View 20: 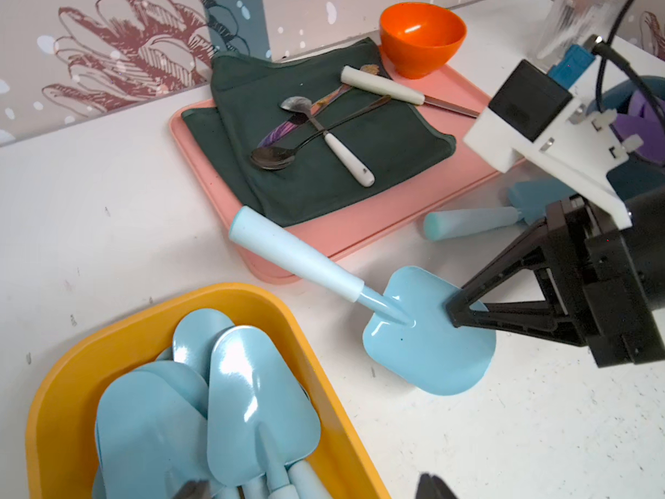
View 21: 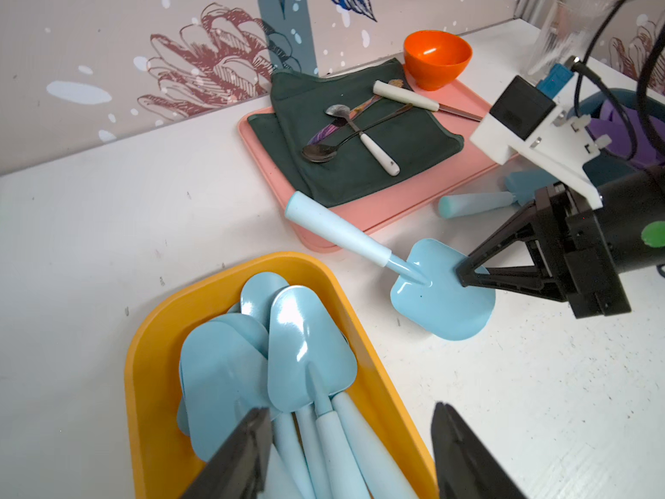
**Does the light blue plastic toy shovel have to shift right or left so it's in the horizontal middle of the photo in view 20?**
Left

